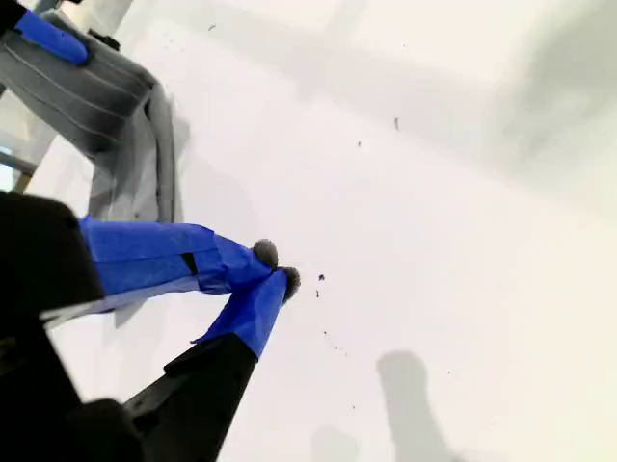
1. Distance of pixel (551,200) from the lens?
[A] 166 millimeters [B] 93 millimeters
A
2. Between pixel (527,348) and pixel (497,177), which is further from where the shot was taken?
[A] pixel (527,348) [B] pixel (497,177)
B
3. What distance is there between pixel (527,348) and pixel (335,151)?
[A] 207 millimeters [B] 134 millimeters
B
4. Camera distance of pixel (519,159)?
[A] 178 millimeters [B] 120 millimeters
A
5. Work out whether pixel (103,370) or pixel (335,151) is the more distant one.
[A] pixel (103,370) [B] pixel (335,151)
A
6. Give me the depth of pixel (321,117).
[A] 143 millimeters [B] 776 millimeters [C] 251 millimeters [D] 441 millimeters
C
7. Could you tell me how far apart pixel (103,370) and pixel (551,200) really are?
[A] 503 millimeters [B] 180 millimeters [C] 301 millimeters
C
